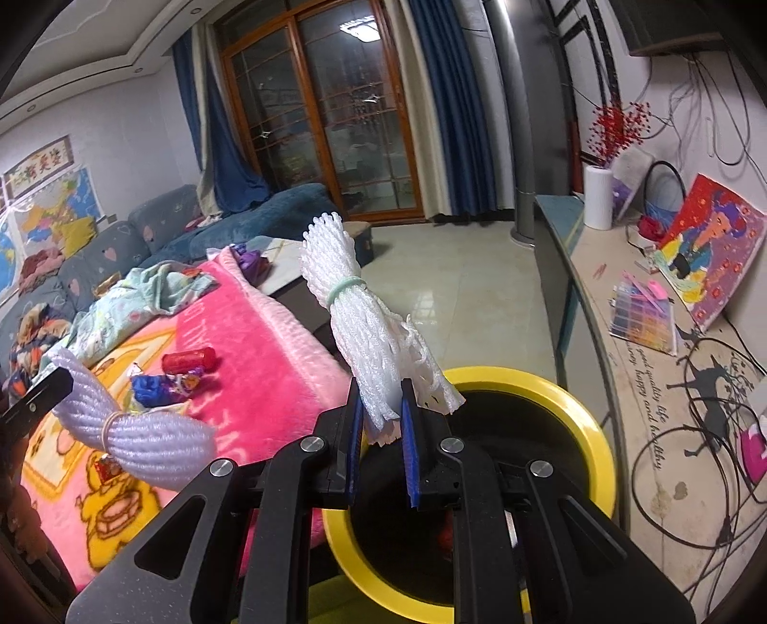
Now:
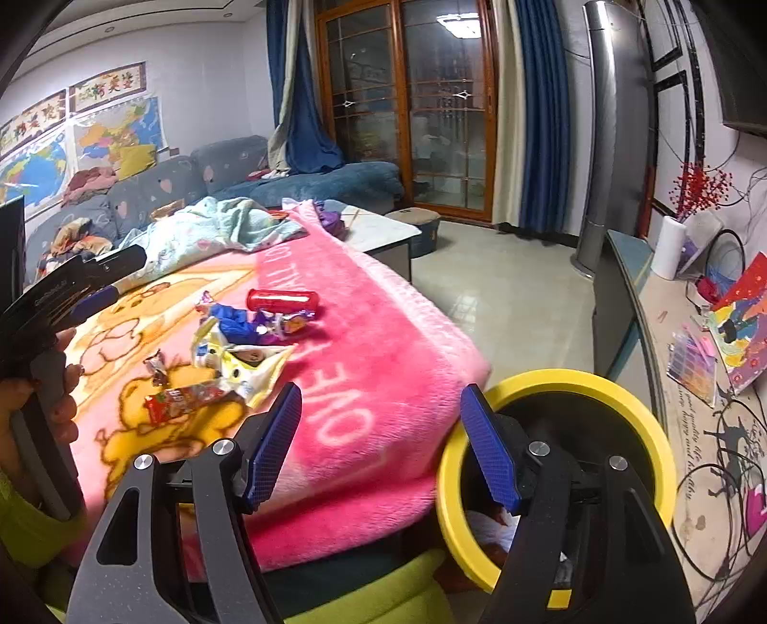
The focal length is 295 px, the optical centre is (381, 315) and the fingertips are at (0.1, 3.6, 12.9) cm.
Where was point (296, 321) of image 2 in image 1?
[191, 378]
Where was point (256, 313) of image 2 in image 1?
[165, 377]
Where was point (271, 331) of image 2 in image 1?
[176, 391]
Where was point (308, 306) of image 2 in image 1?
[204, 361]
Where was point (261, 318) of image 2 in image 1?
[168, 381]
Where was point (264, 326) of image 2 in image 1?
[172, 387]
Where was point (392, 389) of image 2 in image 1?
[263, 426]
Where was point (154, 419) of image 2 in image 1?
[103, 480]
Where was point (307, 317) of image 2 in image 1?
[198, 374]
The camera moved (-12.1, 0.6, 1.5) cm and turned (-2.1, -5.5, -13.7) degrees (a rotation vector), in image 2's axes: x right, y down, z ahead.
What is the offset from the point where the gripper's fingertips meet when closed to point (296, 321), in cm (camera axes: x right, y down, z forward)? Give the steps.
Match in image 1: (191, 378)
Lens distortion: too large to triangulate
Depth ~ 30.6 cm
Right of the camera ~ -9.1 cm
Down from the camera ~ 0.6 cm
Offset = (right, down, depth) - fingertips = (-9.1, 0.6, 30.6) - (0.1, 3.6, 12.9) = (-9.2, -3.0, 17.7) cm
Between the fingers? no
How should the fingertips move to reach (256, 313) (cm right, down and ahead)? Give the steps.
Match in image 1: (165, 377)
Lens distortion: too large to triangulate
Depth ~ 31.2 cm
Right of the camera ~ -14.0 cm
Down from the camera ~ -0.2 cm
Offset = (right, down, depth) - fingertips = (-14.0, -0.2, 31.2) - (0.1, 3.6, 12.9) = (-14.1, -3.8, 18.3) cm
Between the fingers? no
